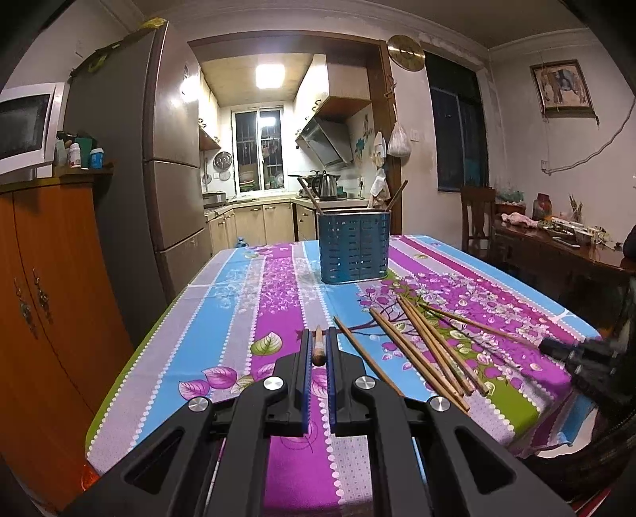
(1) What would you say the width of the blue perforated holder is in millimeters? Answer in a sentence.
Solution: I'd say 143 millimetres.
(2) Depth of the brown chopstick at (356, 345) from the viewer in millimeters? Tell me briefly.
Solution: About 304 millimetres.
